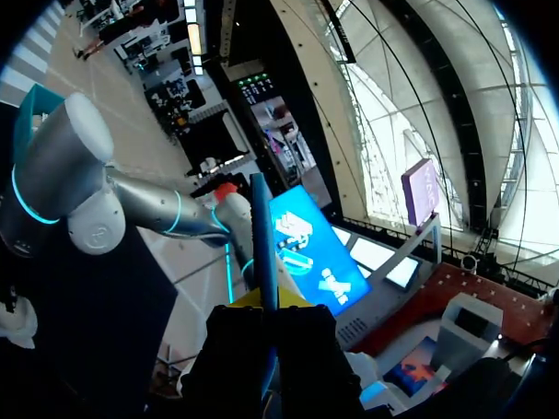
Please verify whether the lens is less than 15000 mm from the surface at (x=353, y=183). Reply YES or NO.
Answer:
YES.
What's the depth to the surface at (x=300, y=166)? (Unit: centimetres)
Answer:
About 676.1 cm.
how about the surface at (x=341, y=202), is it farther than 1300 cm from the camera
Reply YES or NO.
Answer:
NO.
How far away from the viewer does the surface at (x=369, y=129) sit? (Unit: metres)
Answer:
About 5.190 m.
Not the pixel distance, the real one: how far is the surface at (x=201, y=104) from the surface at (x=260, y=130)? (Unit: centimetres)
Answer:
About 239.0 cm.
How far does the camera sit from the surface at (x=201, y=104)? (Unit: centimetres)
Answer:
About 582.4 cm.
